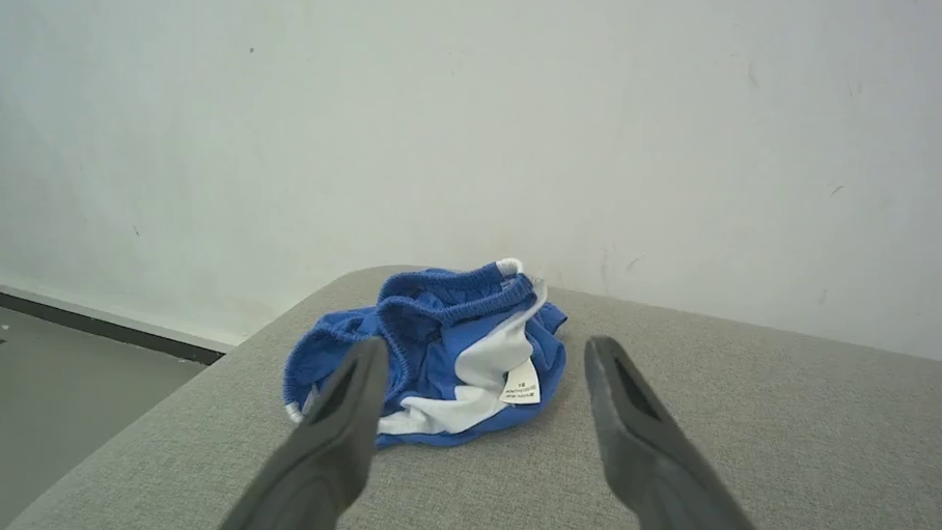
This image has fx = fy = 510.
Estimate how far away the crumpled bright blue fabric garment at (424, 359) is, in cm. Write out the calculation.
Actual size: about 10.9 cm
Opposite edges: (415, 272), (434, 445)
Apparent size = sqrt((434 - 415)^2 + (445 - 272)^2) = 174 px
Depth = focal length * actual size / apparent size = 510 * 10.9 / 174 = 31.9 cm
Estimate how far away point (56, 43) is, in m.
0.805
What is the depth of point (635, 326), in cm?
46.2
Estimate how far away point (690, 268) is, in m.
0.649
